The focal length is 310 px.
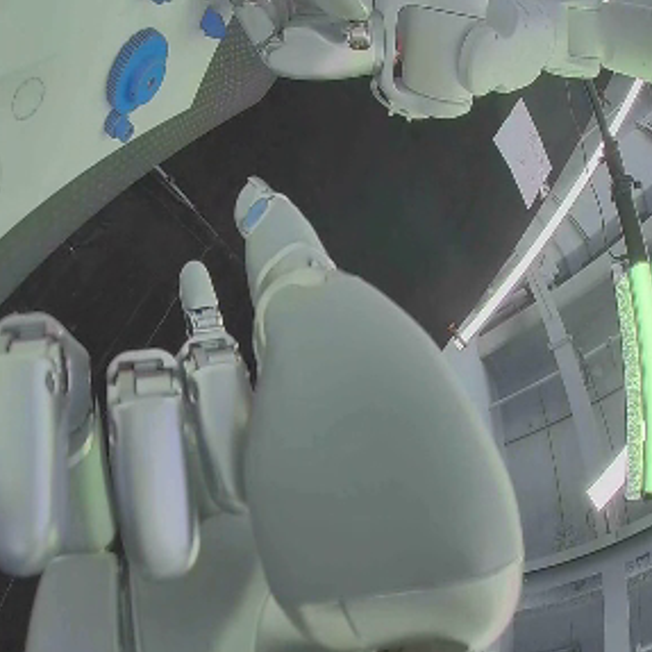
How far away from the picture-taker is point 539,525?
209.0cm

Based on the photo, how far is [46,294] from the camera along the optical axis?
516 millimetres

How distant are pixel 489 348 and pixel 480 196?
7.218ft

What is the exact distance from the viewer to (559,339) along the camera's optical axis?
209.0 cm

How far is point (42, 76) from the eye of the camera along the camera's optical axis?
10.0 centimetres

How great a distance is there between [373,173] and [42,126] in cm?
98.4

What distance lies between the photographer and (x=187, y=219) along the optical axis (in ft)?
2.767

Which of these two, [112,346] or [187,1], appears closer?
[187,1]

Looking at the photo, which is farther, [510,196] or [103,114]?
[510,196]

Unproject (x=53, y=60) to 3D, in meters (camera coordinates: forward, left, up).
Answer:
(0.101, 0.149, 0.122)

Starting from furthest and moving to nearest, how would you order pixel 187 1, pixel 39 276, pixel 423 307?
pixel 423 307 → pixel 39 276 → pixel 187 1

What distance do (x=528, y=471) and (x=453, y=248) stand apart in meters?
2.229

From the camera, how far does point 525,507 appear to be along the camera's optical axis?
7.328 ft

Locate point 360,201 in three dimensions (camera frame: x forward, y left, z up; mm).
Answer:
(1011, -120, 340)

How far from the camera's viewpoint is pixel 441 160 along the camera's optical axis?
3.301 ft

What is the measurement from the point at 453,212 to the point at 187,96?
0.996m

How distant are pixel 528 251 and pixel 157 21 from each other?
107.94 inches

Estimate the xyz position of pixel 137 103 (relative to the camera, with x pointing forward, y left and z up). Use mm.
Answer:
(190, 147, 145)

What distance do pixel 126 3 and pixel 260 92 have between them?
0.557m

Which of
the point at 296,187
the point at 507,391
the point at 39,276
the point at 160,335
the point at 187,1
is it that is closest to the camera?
the point at 187,1

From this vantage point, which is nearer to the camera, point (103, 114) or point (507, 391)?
point (103, 114)

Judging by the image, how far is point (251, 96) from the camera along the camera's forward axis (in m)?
0.585

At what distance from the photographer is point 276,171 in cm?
94.4
